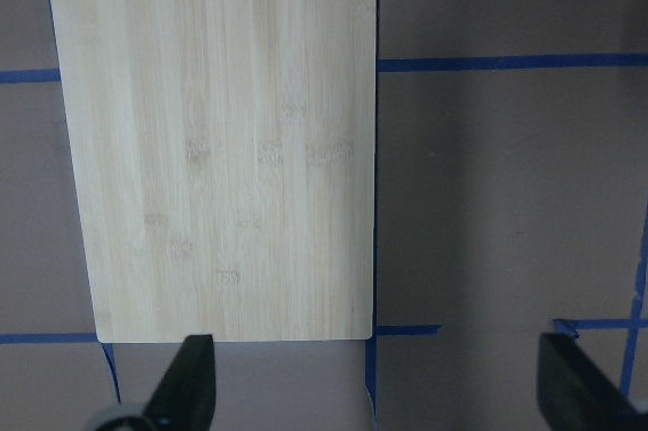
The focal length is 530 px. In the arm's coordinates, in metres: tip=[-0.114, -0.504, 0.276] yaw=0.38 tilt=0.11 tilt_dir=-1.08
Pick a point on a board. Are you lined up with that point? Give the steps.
Board: pixel (219, 62)
Where the gripper would land: (343, 155)
Offset right in the image ≈ -0.095 m
Offset up in the image ≈ 0.076 m
Image right, in the arm's axes = (cos(yaw), sin(yaw)) = (cos(0.38), sin(0.38)) = (0.929, 0.371)
Image up, in the arm's axes = (-sin(yaw), cos(yaw)) = (-0.371, 0.929)
Move = offset right × image right + offset up × image up = -0.095 × (0.929, 0.371) + 0.076 × (-0.371, 0.929) = (-0.116, 0.035) m
Goal = tip + move = (-0.114, -0.504) + (-0.116, 0.035) = (-0.230, -0.469) m
Length of the move = √((-0.116)² + 0.035²) = 0.121 m
Lined up (within 0.02 m)? 0.121 ≥ 0.02, so no
